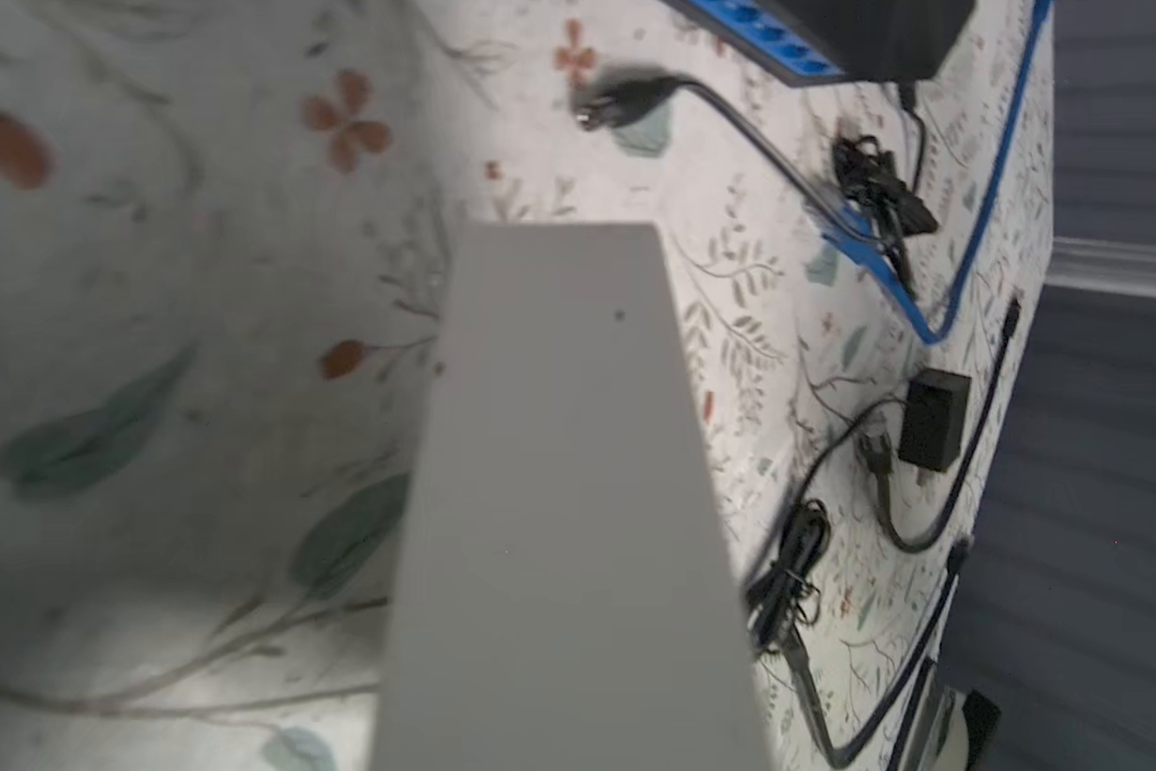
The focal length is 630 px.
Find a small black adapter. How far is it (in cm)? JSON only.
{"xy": [936, 388], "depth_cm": 36.8}
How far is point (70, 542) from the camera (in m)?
0.08
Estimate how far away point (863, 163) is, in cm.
23.4
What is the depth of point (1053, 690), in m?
0.62
